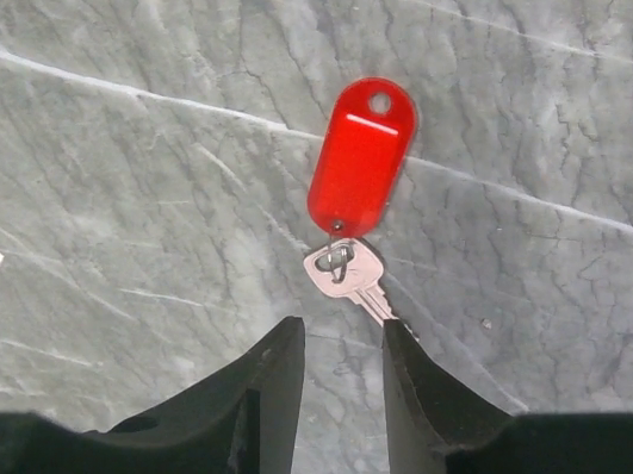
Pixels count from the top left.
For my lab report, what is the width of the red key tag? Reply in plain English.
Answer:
A gripper closing on the red key tag needs an opening of about 2.1 cm.
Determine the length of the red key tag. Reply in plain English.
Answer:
Lengthwise, the red key tag comes in at around 4.8 cm.
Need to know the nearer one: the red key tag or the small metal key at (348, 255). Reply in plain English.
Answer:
Of the red key tag and the small metal key at (348, 255), the one in front from the camera's view is the red key tag.
